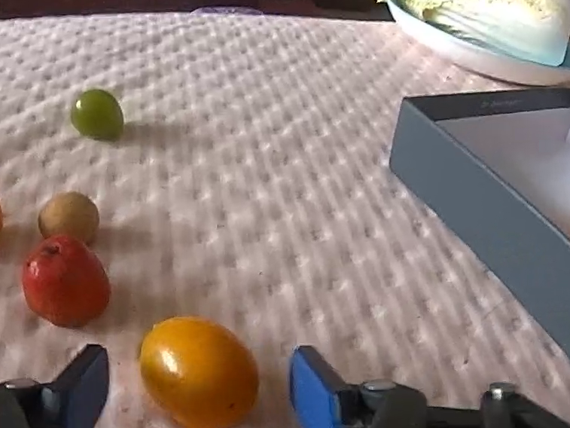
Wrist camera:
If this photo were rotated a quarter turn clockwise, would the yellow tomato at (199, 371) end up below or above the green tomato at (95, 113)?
Below.
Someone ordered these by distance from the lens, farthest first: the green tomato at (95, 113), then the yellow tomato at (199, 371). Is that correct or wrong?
Correct.
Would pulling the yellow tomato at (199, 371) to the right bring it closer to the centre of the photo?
Yes.
